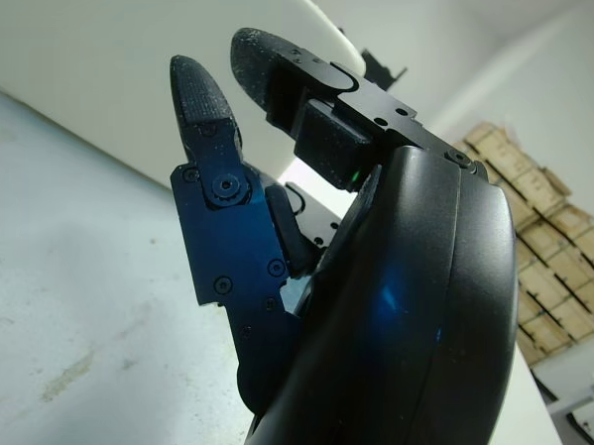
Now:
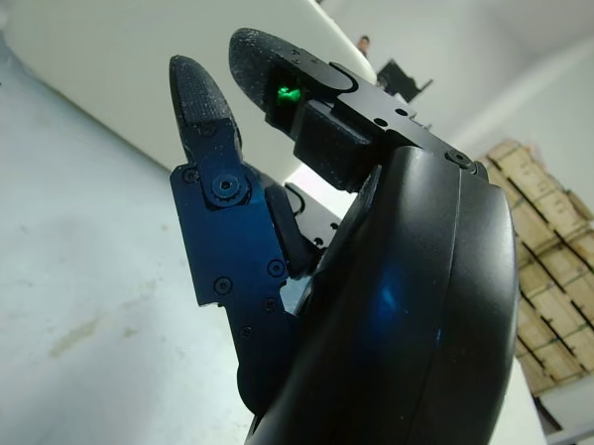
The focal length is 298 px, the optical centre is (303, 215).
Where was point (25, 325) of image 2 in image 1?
[11, 369]
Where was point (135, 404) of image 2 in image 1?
[143, 442]
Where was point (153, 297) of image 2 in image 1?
[149, 321]
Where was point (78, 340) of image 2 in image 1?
[72, 379]
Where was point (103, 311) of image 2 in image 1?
[96, 343]
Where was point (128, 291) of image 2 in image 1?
[122, 318]
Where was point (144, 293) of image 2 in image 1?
[139, 318]
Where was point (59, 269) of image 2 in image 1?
[42, 301]
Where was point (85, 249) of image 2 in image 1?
[69, 275]
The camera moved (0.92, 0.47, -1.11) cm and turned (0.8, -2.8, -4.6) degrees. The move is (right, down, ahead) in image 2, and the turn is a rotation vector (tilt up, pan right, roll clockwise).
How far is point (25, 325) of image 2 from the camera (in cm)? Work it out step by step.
Same point in image 1: (11, 369)
Lens distortion: too large to triangulate
Estimated depth ≈ 13.3 cm
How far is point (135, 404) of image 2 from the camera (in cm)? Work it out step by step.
Same point in image 1: (143, 442)
Lens distortion: small
With the camera's turn undone = (143, 442) rotated by (-0.8, 2.8, 4.6) degrees = (142, 430)
Parallax in y = 430 − 404 = 26 px
Pixels from centre = 430 − 215 = 215 px
Depth = (focal length × move down − pixels from centre × move ahead) ÷ parallax = (298 × 0.47 − 215 × (-1.11)) ÷ 26 = (140.06 − (-238.65)) ÷ 26 = 378.71 ÷ 26 = 14.6 cm
